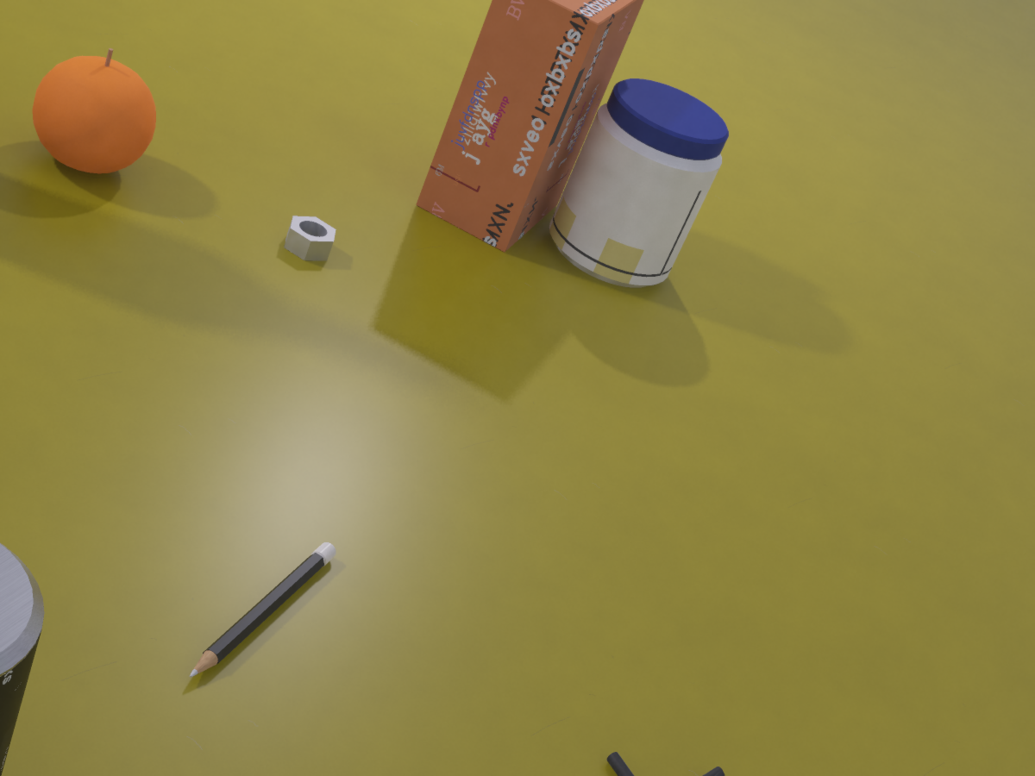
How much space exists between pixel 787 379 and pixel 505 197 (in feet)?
0.690

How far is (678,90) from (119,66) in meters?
0.353

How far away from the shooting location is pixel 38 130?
90.4cm

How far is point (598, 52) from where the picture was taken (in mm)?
984

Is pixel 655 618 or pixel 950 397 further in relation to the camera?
pixel 950 397

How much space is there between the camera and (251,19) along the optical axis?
1.184 meters

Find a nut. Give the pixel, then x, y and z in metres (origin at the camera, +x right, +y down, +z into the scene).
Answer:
[310,238], at (-0.118, -0.085, 0.929)

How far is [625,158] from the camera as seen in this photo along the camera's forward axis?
1000 millimetres

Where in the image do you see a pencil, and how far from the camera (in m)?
(265,608), 0.679 m

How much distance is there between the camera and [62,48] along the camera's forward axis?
1041 millimetres

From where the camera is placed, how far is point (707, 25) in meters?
1.556

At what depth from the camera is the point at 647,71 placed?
4.571 ft

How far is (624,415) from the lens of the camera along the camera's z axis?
0.922 meters

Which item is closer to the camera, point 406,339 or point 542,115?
point 406,339

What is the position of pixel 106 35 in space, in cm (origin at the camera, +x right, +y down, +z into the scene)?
(-27.0, -23.2, 107.8)

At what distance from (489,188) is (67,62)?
0.861ft

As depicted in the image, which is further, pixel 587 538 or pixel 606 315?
pixel 606 315

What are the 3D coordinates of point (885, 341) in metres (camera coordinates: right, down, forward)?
(0.252, -0.032, 1.124)

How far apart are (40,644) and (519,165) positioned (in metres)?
0.477
